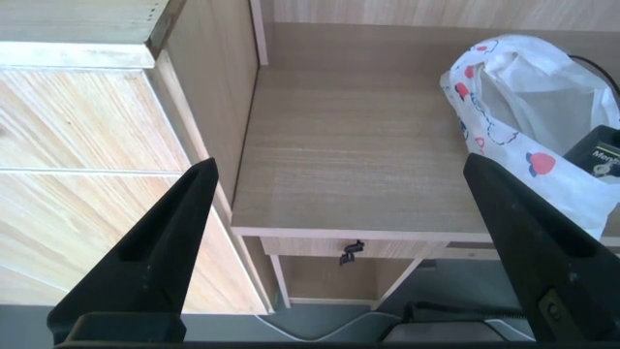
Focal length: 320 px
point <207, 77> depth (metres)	0.311
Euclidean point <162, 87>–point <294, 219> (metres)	0.235
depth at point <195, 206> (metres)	0.108
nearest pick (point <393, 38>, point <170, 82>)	point <170, 82>
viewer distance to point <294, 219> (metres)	0.416
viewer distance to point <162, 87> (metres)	0.235
